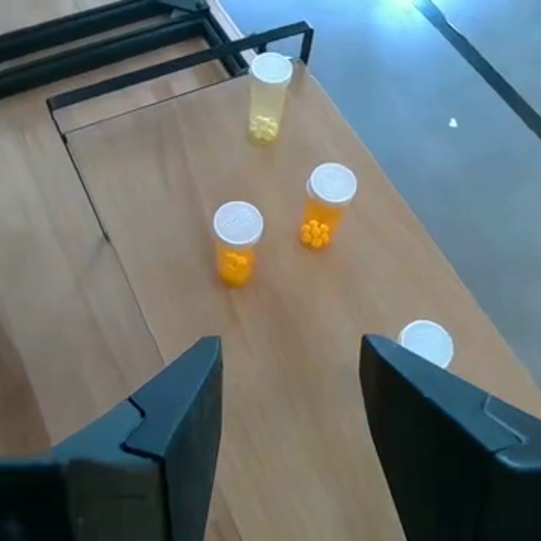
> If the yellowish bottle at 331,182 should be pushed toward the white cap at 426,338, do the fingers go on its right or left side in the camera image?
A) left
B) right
A
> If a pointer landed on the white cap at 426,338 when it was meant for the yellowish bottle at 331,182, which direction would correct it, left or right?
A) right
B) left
B
